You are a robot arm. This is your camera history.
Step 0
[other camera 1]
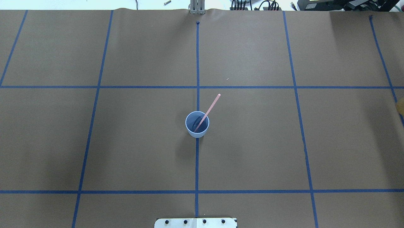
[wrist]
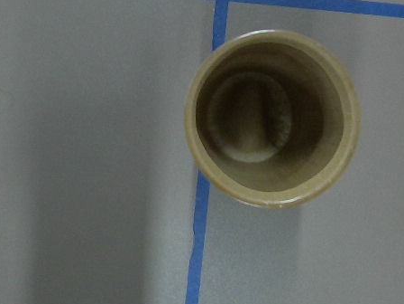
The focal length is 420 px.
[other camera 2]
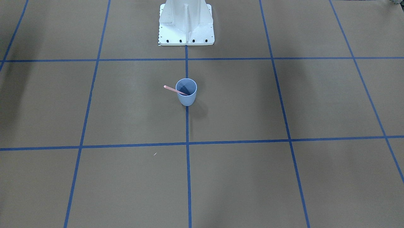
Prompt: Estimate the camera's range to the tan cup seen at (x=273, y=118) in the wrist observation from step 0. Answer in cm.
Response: The estimated depth of the tan cup seen at (x=273, y=118) in the wrist observation from step 0 from the camera is 31.1cm.

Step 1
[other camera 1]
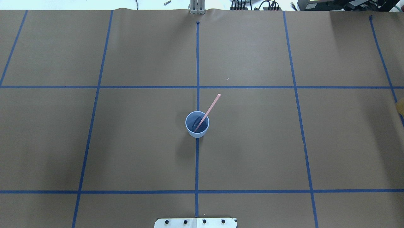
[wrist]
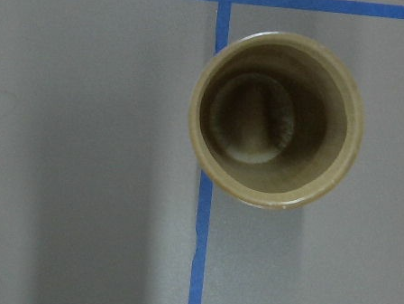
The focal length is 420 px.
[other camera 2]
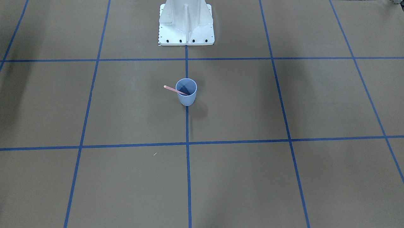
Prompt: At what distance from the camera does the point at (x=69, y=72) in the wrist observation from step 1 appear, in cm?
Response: The point at (x=69, y=72) in the wrist observation from step 1 sits 32.1cm from the camera.

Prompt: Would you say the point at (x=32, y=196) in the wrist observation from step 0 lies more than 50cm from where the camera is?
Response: No

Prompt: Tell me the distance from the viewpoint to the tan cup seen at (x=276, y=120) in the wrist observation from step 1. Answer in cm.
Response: Judging by eye, the tan cup seen at (x=276, y=120) in the wrist observation from step 1 is 31.3cm from the camera.

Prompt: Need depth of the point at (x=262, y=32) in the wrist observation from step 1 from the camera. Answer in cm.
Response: Measured from the camera, the point at (x=262, y=32) in the wrist observation from step 1 is 31.4cm away.

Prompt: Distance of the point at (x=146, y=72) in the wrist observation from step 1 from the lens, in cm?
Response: The point at (x=146, y=72) in the wrist observation from step 1 has a depth from the camera of 32.0cm.

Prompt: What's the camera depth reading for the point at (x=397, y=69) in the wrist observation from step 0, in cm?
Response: The camera is separated from the point at (x=397, y=69) in the wrist observation from step 0 by 31.4cm.

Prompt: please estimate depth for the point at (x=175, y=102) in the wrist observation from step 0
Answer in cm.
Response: In camera coordinates, the point at (x=175, y=102) in the wrist observation from step 0 has a depth of 32.0cm.

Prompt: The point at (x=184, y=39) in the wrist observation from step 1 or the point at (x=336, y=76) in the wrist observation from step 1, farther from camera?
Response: Between the point at (x=184, y=39) in the wrist observation from step 1 and the point at (x=336, y=76) in the wrist observation from step 1, the object deeper in the scene is the point at (x=184, y=39) in the wrist observation from step 1.

